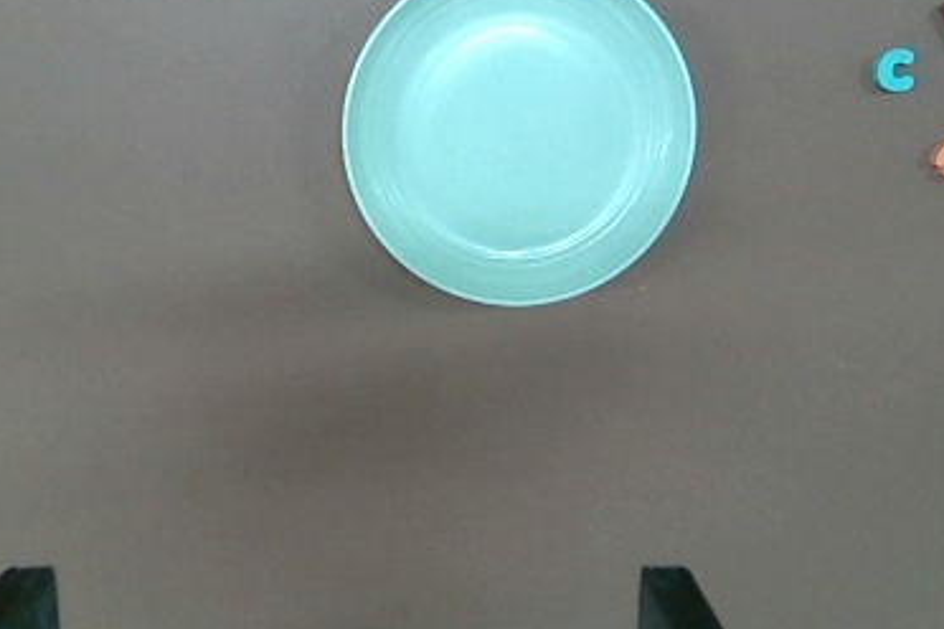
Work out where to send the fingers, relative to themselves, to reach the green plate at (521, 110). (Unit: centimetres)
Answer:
7.1cm to the right, then 8.8cm up, then 40.9cm forward
